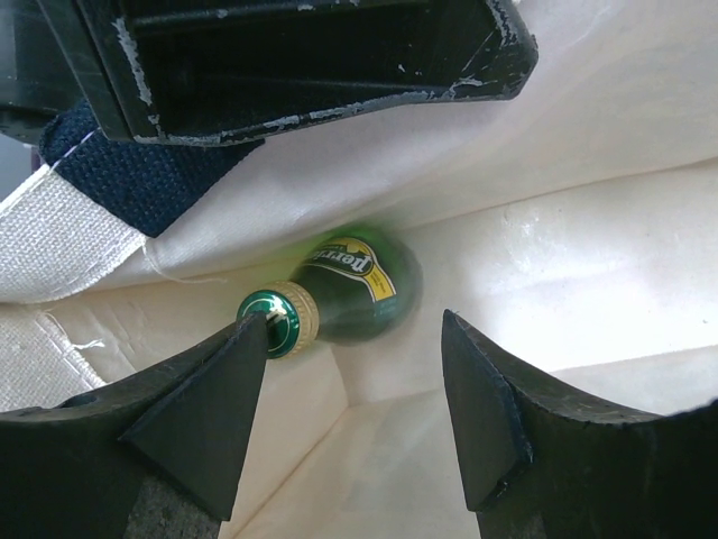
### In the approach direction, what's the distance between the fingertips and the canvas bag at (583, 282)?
The canvas bag at (583, 282): 0.103 meters.

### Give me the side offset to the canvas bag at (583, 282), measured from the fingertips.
Just about 0.152 meters right.

